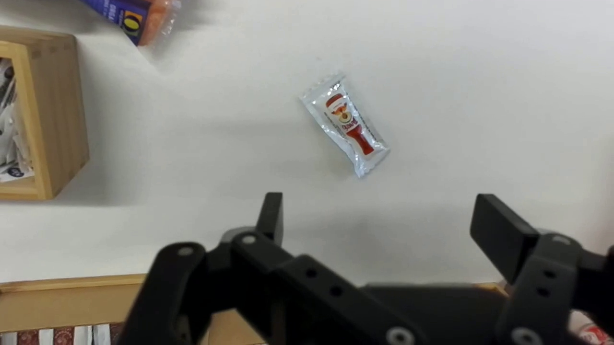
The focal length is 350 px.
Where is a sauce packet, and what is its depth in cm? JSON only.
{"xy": [346, 125], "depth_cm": 29.7}
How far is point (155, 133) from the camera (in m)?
0.27
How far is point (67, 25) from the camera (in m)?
0.23
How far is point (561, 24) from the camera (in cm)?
29.5
